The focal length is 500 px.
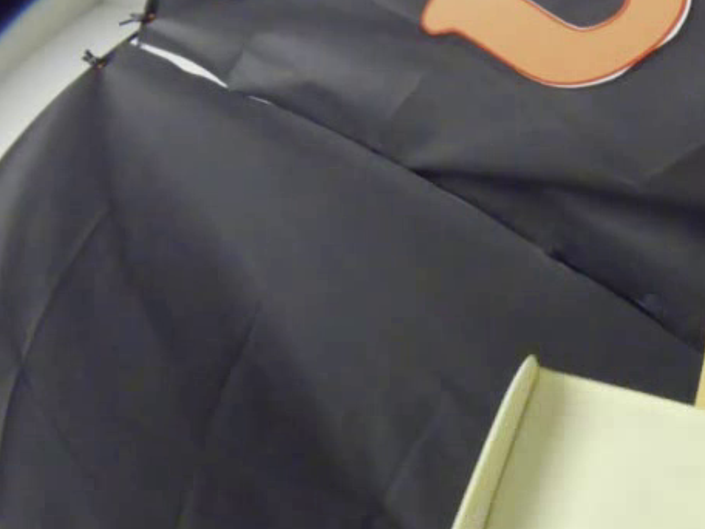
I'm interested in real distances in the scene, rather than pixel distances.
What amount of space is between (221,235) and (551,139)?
0.578 meters

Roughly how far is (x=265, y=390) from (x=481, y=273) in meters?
0.437

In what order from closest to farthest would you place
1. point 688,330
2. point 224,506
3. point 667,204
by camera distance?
point 667,204 → point 224,506 → point 688,330

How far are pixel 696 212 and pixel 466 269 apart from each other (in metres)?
0.402

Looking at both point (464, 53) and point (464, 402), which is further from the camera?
point (464, 402)

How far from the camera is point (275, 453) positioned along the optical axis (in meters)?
0.769

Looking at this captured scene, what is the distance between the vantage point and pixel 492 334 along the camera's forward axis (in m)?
0.825

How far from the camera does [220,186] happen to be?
925 millimetres

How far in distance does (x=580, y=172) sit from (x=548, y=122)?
0.360 feet

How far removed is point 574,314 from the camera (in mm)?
834

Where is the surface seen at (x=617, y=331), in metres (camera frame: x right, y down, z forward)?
(0.491, 0.137, 0.822)

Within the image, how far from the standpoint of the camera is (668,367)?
799 millimetres

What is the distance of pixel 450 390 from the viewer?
0.797 metres

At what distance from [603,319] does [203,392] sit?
74.1 centimetres

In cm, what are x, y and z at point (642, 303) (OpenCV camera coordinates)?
(55.6, 7.6, 84.4)

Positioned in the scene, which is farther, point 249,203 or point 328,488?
point 249,203

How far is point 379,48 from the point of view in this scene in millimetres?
736

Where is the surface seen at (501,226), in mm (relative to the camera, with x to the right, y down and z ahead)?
(267, -80, 888)

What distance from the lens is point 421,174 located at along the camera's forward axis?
916 mm

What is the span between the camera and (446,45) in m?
0.668

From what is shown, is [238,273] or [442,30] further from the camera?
[238,273]

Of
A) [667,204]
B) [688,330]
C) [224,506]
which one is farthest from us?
[688,330]

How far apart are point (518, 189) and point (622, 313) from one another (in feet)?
1.125
